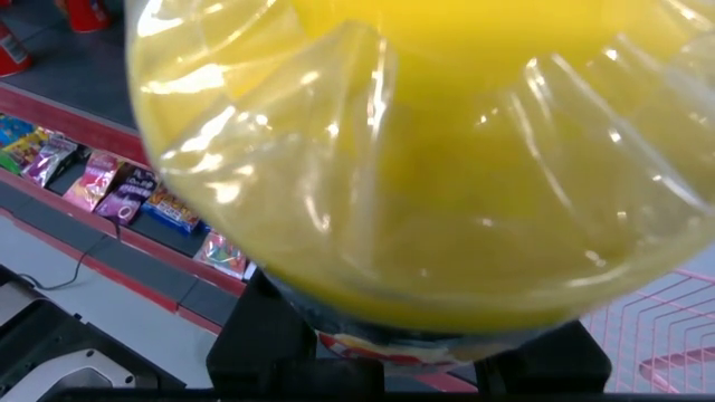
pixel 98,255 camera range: 129.2 centimetres.
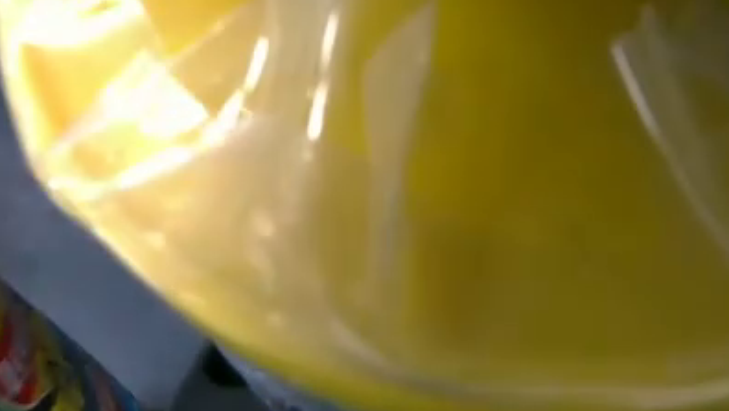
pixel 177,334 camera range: 29.6 centimetres.
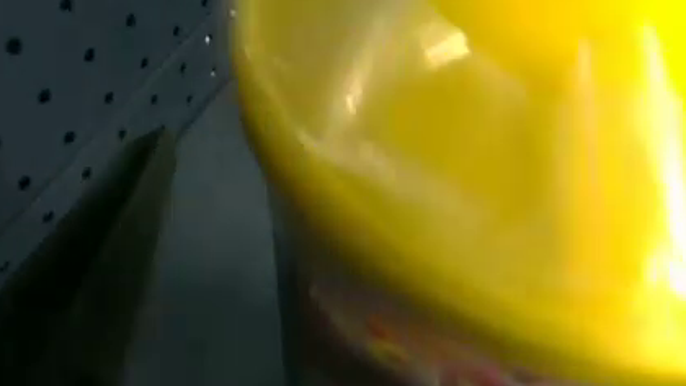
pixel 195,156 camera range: 29.8 centimetres.
